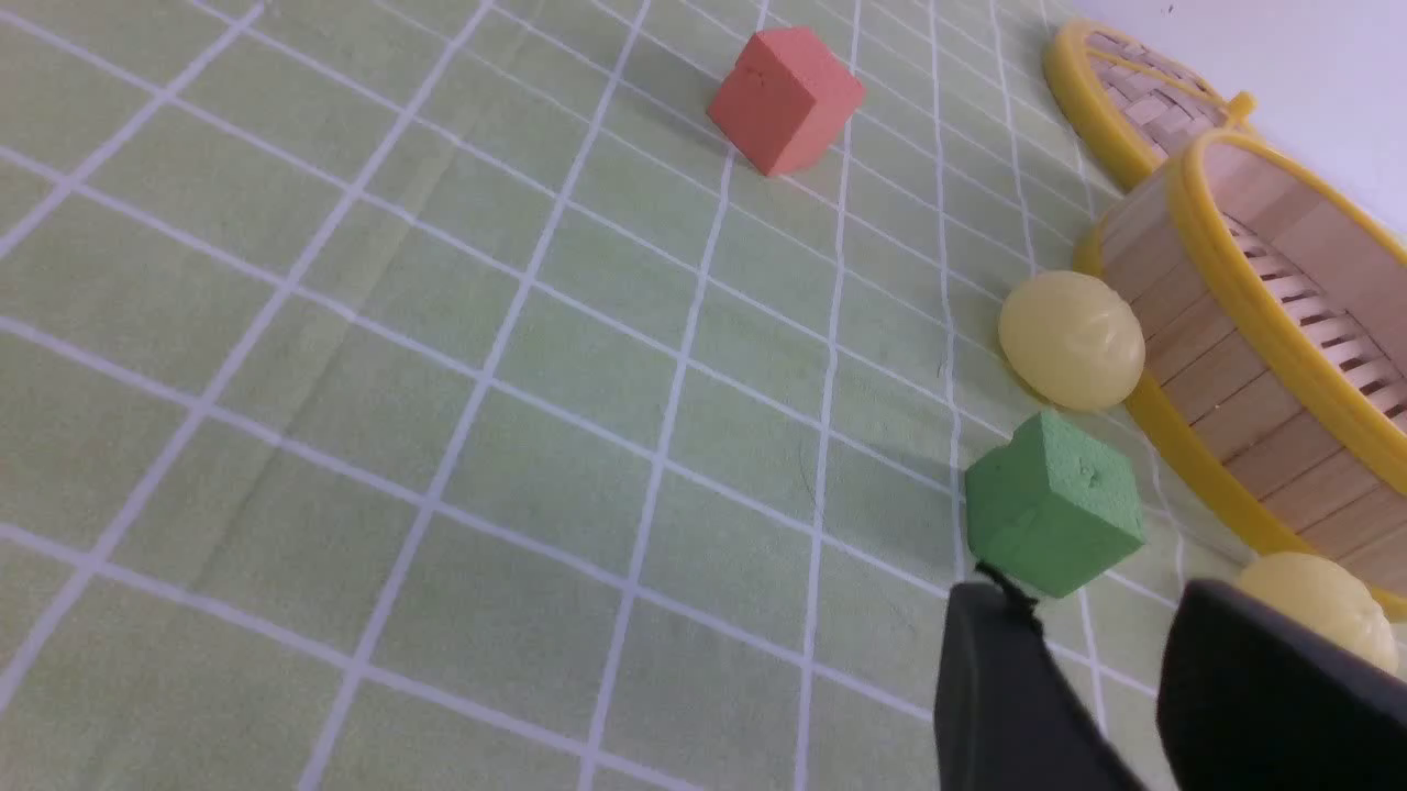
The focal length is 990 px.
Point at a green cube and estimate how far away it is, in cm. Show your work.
Position in the image: (1054, 503)
Edge pixels: (985, 563), (1121, 453)
Size in pixels = √((1121 - 985)² + (563 - 453)²) = 175 px
True size ≈ 5.3 cm
Depth = focal length × true size / size in pixels = 990 × 5.3 / 175 = 30.0 cm
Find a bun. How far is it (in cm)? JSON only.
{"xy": [1325, 609], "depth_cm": 30.8}
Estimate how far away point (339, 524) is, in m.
0.194
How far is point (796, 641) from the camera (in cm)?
23.7
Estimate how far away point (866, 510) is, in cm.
27.8
